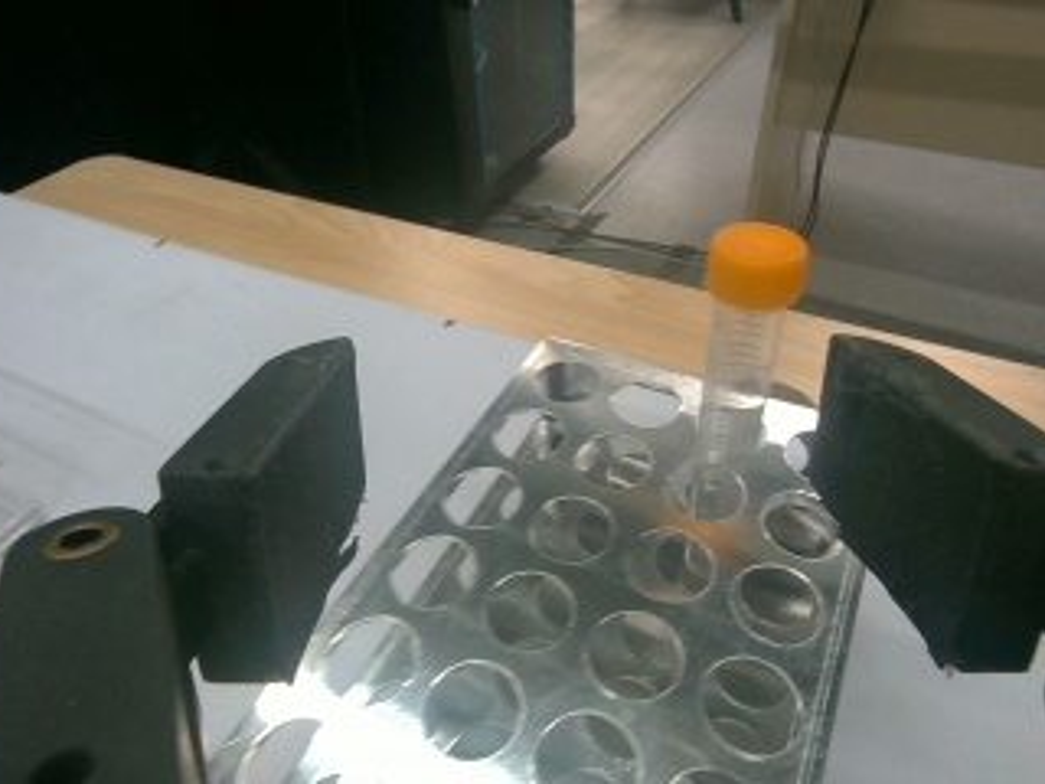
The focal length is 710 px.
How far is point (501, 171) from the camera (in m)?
1.729
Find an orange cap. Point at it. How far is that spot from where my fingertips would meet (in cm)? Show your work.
Where the fingertips would meet: pixel (594, 433), depth ~ 11.2 cm
Orange cap: pixel (755, 256), depth ~ 15.1 cm
Ahead = object depth - fingertip depth = 15.1 - 11.2 = 3.9 cm
Right of the fingertips ~ 3.7 cm
Down from the fingertips ~ -3.5 cm
Straight-line distance = sqrt(ahead**2 + right**2 + down**2) = sqrt(3.9**2 + 3.7**2 + (-3.5)**2) = 6.4 cm
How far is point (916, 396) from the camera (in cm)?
8.1
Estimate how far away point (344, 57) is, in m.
1.238
